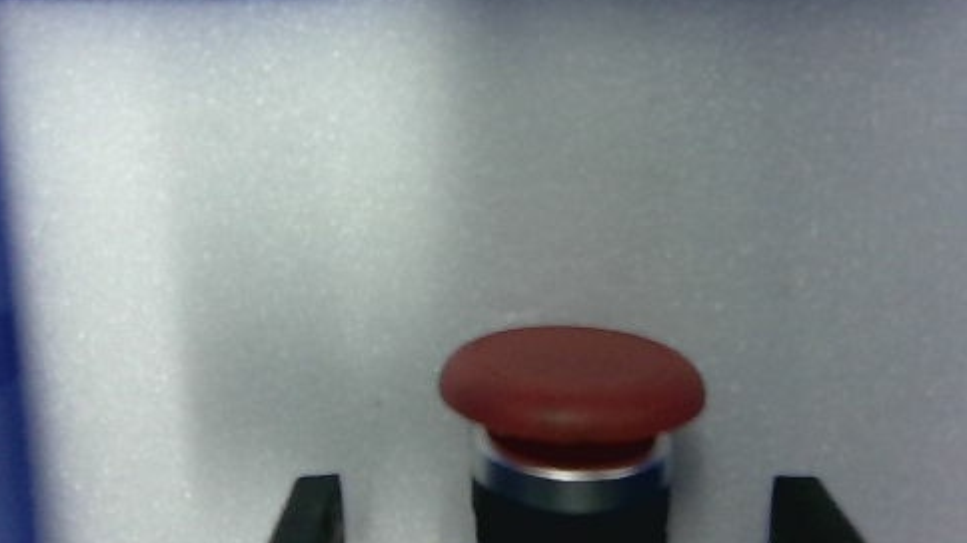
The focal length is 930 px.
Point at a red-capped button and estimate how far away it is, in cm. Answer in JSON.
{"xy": [564, 396], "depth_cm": 15.4}
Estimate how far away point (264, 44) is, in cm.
18.5
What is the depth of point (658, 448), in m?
0.157
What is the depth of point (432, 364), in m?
0.189
